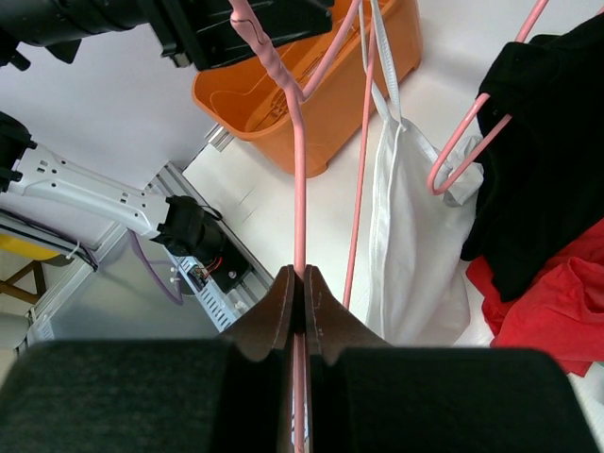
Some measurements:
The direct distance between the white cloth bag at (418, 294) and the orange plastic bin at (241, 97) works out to 22.2 inches.
